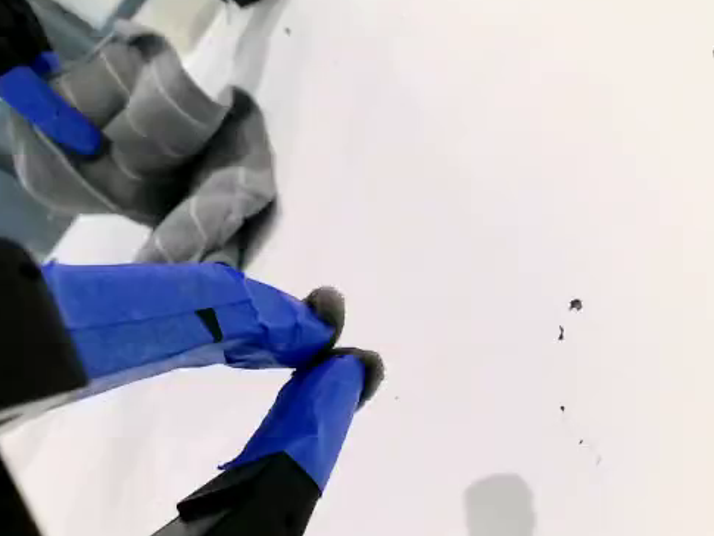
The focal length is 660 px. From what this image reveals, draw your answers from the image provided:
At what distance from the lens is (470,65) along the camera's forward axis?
296mm

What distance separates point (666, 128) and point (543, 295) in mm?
59

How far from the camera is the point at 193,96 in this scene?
43.1 centimetres

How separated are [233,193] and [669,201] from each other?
270 millimetres

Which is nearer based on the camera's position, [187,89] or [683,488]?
[683,488]

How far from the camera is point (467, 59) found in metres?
0.301

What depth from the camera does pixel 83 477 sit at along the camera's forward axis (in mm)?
419

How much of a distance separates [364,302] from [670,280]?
130 mm

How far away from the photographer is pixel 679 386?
5.91 inches

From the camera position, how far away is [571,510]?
15.6 centimetres

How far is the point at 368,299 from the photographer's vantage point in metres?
0.267

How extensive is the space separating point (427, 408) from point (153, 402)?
226 mm

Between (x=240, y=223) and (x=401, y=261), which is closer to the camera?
(x=401, y=261)

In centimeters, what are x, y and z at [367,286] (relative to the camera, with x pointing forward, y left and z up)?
(27.3, -0.4, -0.8)

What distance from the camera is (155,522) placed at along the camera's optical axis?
0.313m

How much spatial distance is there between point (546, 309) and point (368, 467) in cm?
7.9

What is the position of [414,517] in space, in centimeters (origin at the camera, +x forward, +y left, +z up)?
(19.3, -1.7, -7.3)

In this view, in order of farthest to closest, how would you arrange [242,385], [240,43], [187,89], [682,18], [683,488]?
[240,43] → [187,89] → [242,385] → [682,18] → [683,488]

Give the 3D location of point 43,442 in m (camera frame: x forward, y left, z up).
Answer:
(0.531, 0.241, -0.135)

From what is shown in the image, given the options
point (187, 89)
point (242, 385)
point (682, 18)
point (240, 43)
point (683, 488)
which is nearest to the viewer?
point (683, 488)

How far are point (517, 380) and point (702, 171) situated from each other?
75 mm

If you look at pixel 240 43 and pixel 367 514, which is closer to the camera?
pixel 367 514

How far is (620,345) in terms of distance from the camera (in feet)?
0.549
